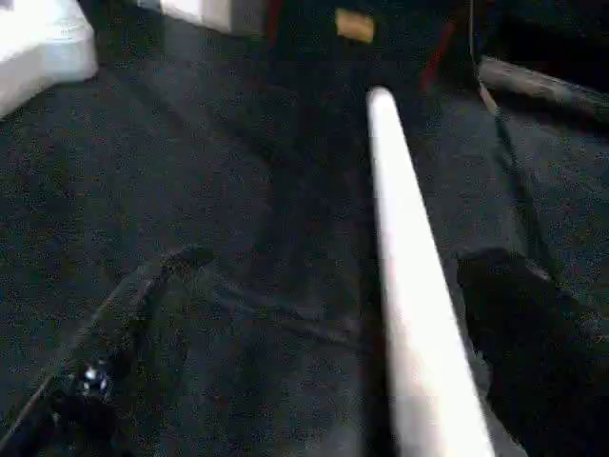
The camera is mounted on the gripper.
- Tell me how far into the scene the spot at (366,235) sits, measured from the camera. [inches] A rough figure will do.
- Approximately 11 in.
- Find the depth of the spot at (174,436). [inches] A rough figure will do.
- Somewhere near 7 in.
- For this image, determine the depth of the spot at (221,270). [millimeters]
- The spot at (221,270) sits about 244 mm away.
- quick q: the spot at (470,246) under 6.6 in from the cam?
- no
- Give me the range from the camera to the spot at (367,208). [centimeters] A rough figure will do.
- Around 32 cm.
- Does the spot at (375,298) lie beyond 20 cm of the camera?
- yes
